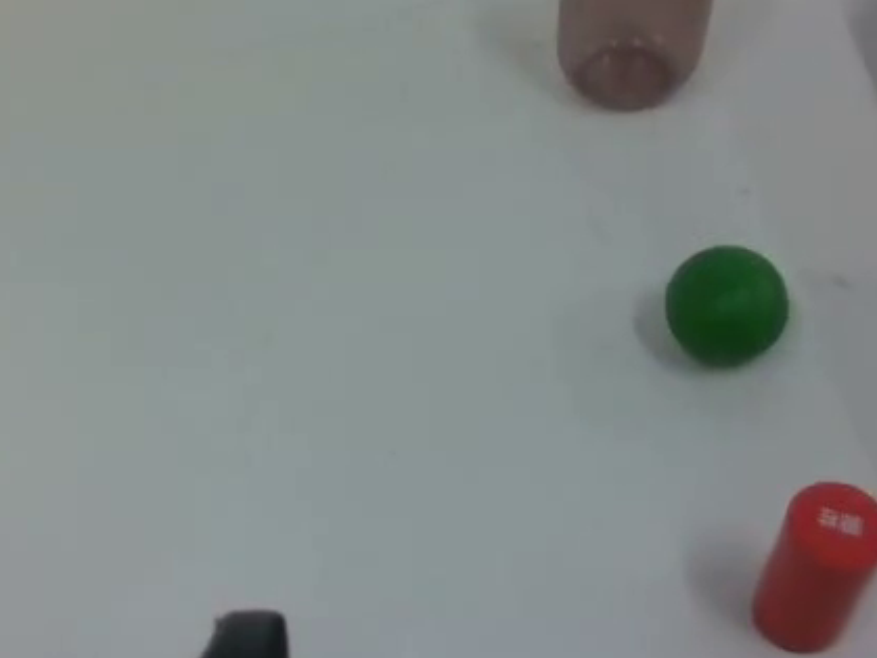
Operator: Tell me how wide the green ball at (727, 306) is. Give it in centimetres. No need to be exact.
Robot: 4 cm
